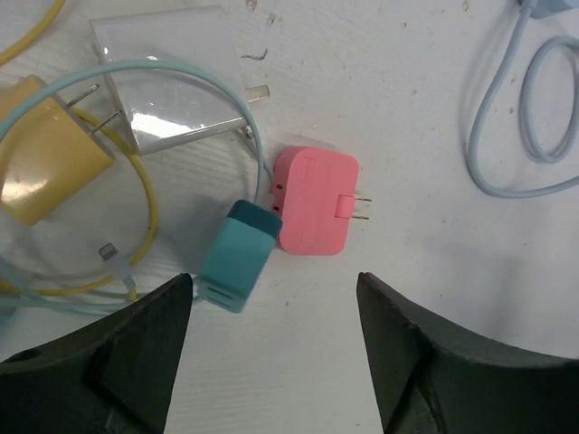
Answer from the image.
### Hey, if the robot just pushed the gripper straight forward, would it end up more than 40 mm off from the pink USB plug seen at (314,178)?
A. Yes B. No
B.

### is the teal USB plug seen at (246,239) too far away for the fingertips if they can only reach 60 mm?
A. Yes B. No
B.

